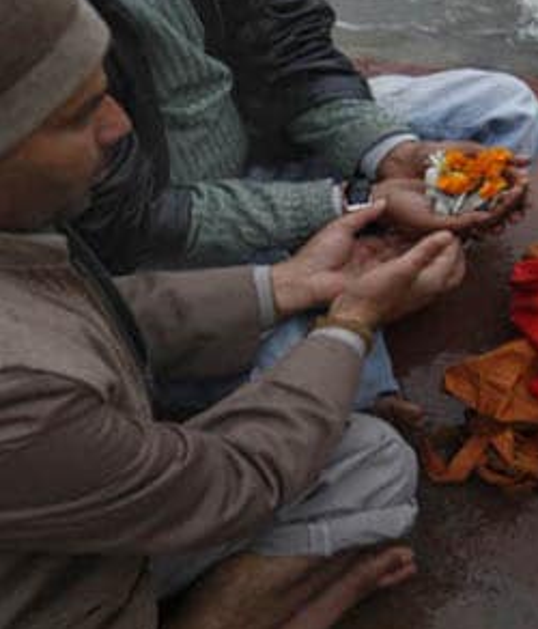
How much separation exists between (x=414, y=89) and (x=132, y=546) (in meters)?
1.99

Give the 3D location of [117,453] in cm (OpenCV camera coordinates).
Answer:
(-22, 20, 201)

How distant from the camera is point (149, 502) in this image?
207 centimetres

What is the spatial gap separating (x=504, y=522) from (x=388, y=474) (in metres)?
0.37

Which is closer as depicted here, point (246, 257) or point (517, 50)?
point (246, 257)

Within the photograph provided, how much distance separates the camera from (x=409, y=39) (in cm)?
689

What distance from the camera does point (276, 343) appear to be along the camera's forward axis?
10.1 feet

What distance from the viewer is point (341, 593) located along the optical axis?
2.78 m

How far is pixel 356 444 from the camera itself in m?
2.78

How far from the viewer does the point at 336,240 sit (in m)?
3.04

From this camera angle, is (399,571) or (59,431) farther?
(399,571)

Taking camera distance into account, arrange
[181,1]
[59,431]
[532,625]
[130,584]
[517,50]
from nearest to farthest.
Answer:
[59,431], [130,584], [532,625], [181,1], [517,50]

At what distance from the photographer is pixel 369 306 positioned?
264 centimetres

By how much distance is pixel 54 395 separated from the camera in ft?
6.33

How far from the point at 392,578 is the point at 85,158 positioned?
4.04 ft

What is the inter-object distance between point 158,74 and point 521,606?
58.1 inches

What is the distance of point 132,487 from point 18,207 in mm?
448

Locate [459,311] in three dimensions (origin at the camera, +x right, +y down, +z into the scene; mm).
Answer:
(511, -9, 3621)

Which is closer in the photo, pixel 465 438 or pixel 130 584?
pixel 130 584

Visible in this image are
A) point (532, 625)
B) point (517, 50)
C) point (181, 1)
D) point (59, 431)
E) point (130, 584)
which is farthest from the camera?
point (517, 50)

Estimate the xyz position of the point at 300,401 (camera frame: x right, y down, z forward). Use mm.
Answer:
(56, 154, 2415)

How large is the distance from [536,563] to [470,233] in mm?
798

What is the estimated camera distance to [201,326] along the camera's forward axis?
291 cm
